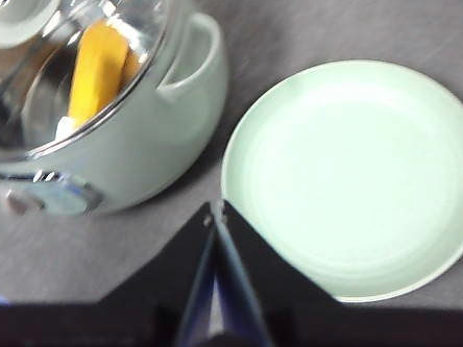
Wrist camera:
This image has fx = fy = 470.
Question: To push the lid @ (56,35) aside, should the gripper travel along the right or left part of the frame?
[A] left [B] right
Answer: A

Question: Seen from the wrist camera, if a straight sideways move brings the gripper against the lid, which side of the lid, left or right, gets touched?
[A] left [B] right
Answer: B

